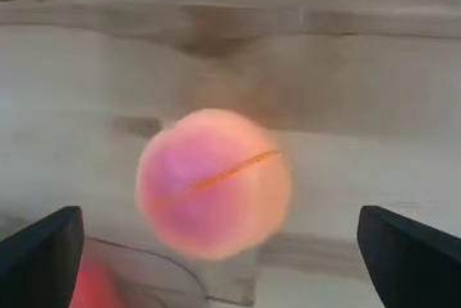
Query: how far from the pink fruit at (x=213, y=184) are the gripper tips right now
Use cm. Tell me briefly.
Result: 2 cm, roughly.
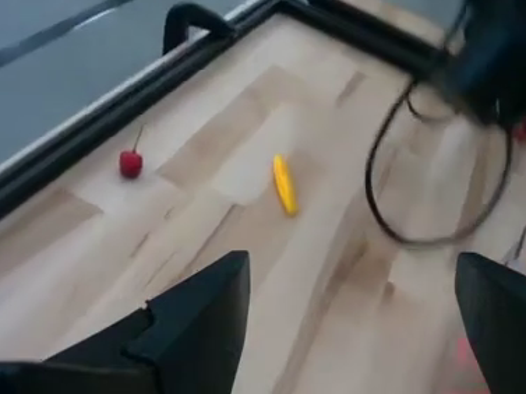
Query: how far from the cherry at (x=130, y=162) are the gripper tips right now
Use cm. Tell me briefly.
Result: 31 cm, roughly.
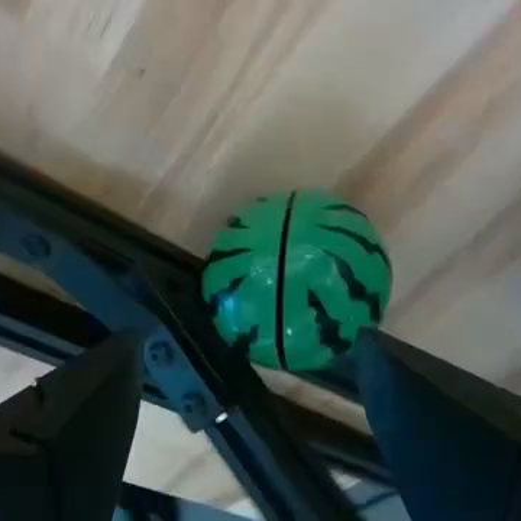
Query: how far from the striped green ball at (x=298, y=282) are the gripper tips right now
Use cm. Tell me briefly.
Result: 3 cm, roughly.
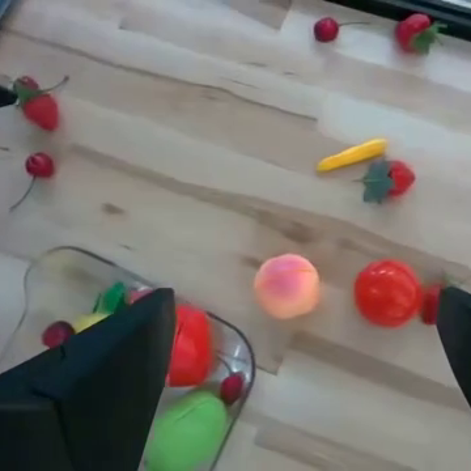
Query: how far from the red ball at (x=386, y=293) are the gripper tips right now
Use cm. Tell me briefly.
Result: 24 cm, roughly.
